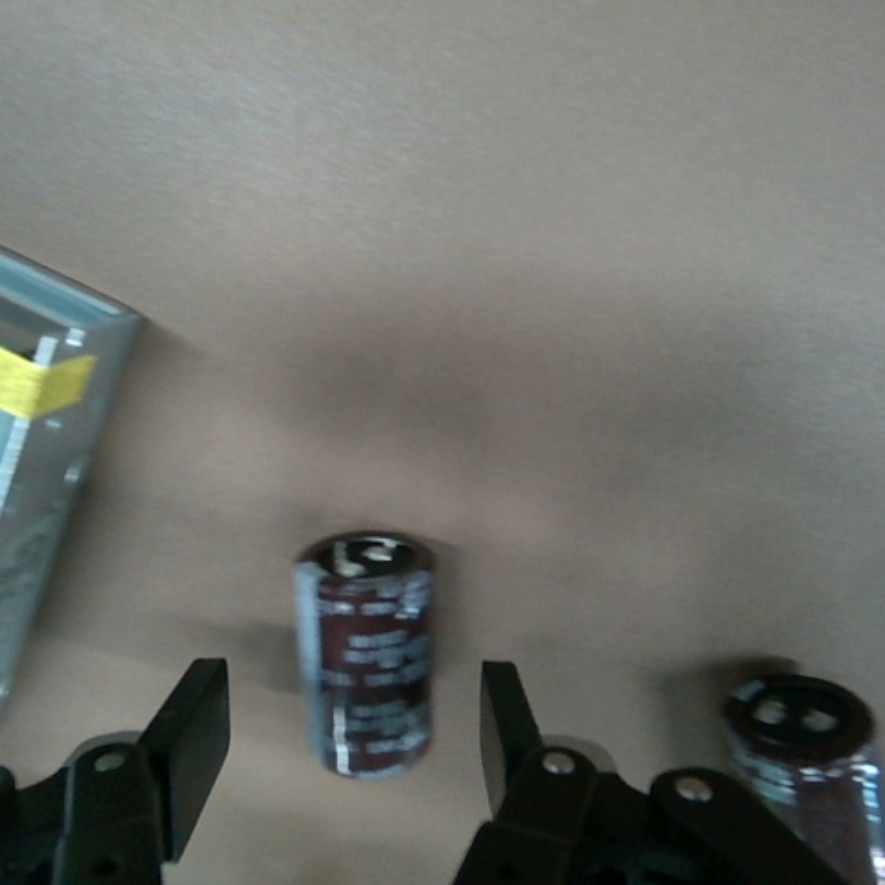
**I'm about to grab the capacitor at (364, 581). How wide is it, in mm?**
27 mm.

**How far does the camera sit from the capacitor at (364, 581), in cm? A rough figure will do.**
14 cm.

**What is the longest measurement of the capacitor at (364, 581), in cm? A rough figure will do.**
5 cm.

